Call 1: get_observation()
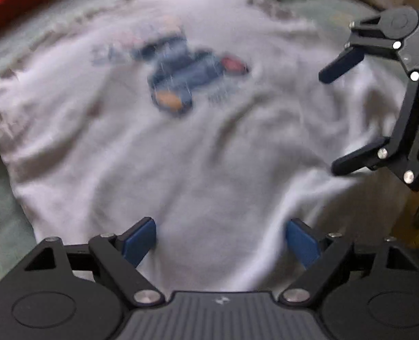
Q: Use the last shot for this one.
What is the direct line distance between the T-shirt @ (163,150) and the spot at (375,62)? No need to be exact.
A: Approximately 12 inches
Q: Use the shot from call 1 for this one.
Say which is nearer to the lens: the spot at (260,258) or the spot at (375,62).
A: The spot at (260,258)
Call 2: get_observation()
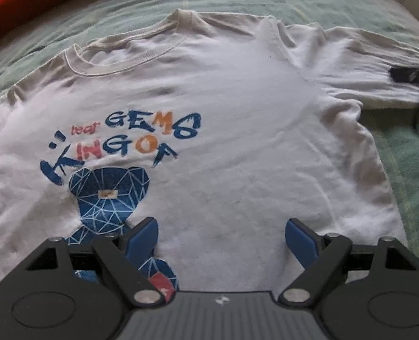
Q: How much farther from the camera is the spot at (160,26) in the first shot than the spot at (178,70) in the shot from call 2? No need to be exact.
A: 2 inches
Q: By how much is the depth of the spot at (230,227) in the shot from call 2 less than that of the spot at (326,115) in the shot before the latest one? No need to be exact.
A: 2 inches
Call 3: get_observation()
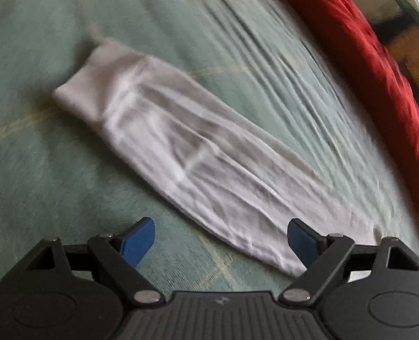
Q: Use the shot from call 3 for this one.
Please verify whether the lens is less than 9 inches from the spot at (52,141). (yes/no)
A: Yes
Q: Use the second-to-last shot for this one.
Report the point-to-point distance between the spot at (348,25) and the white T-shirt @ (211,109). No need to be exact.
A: Approximately 10 inches
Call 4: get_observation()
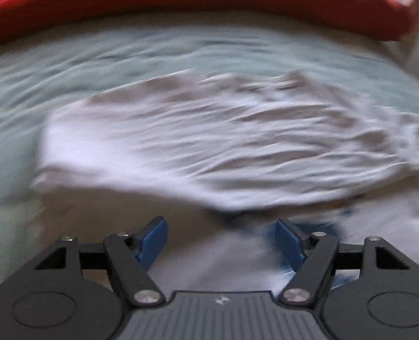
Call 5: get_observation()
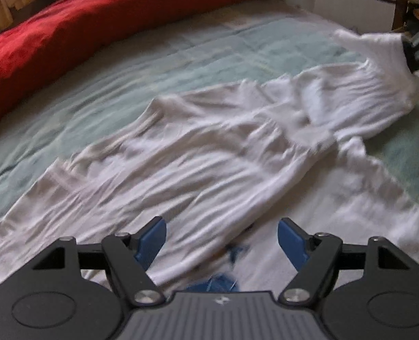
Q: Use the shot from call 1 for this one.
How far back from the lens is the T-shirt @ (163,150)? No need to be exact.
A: Approximately 8 inches
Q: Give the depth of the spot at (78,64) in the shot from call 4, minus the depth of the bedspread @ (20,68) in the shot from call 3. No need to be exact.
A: 7 inches
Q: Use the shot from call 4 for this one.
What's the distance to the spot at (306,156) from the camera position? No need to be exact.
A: Approximately 9 inches
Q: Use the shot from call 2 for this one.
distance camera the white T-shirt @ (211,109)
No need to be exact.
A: Approximately 8 inches
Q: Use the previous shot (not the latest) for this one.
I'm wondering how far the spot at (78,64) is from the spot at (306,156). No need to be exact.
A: Approximately 13 inches
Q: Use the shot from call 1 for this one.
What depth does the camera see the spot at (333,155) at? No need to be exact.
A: Approximately 8 inches
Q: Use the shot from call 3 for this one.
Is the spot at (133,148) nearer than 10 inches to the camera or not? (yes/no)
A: Yes
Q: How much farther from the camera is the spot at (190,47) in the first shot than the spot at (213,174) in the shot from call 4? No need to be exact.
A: 2 inches
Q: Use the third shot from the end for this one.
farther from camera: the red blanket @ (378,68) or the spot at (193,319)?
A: The red blanket @ (378,68)
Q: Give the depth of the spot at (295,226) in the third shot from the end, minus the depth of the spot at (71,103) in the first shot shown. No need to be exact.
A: -4 inches
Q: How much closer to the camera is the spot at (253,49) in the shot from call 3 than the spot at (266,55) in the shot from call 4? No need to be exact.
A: 3 inches
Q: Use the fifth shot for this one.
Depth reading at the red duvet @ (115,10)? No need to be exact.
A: Approximately 16 inches
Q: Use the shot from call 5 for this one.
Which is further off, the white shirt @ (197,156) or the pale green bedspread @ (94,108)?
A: The pale green bedspread
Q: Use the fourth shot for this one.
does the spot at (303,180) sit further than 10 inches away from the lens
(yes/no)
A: No
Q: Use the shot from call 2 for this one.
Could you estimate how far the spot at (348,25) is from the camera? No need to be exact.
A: Approximately 11 inches
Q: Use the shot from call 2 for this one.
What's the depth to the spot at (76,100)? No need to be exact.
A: Approximately 9 inches
